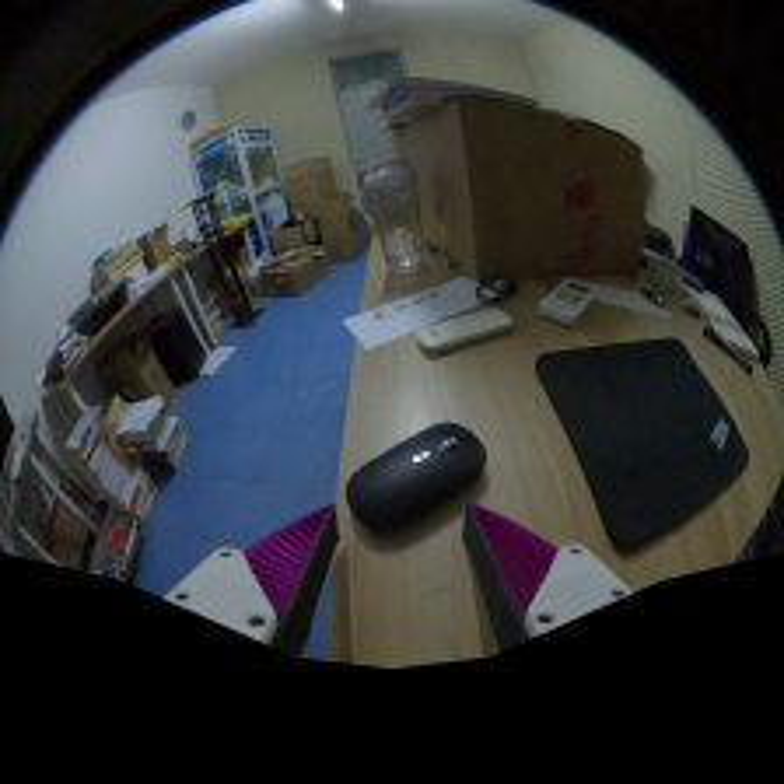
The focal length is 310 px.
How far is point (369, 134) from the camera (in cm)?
240.9
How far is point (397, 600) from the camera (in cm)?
15.7
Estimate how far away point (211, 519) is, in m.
0.987
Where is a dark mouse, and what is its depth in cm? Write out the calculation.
Location: (421, 470)
Edges: (354, 513), (477, 439)
Size in pixels = √((477 − 354)² + (513 − 439)²) = 144 px
True size ≈ 9.7 cm
Distance = focal length × true size ÷ size in pixels = 310 × 9.7 ÷ 144 = 20.9 cm
